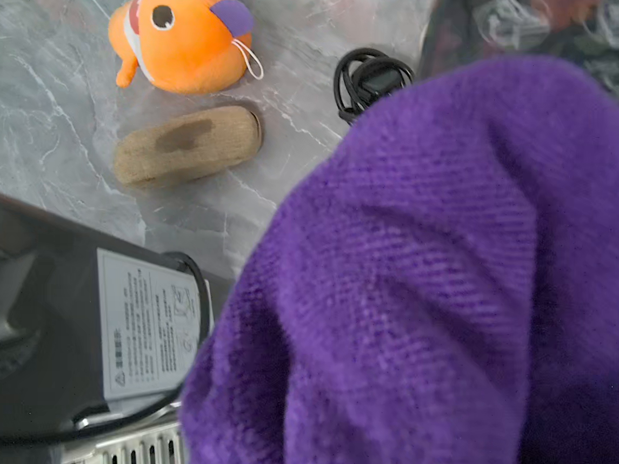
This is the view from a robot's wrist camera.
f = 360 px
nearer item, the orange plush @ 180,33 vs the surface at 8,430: the surface at 8,430
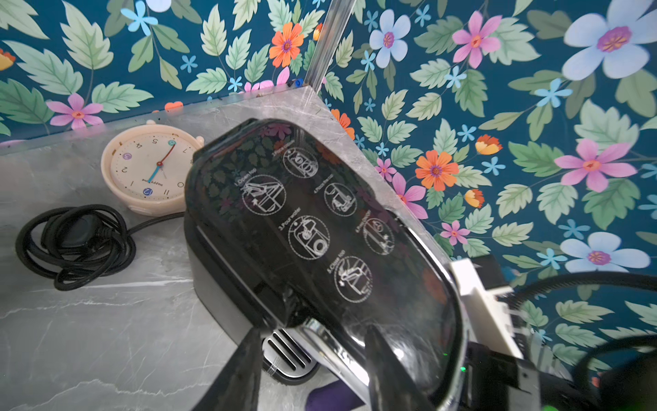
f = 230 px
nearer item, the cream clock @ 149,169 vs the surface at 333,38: the cream clock @ 149,169
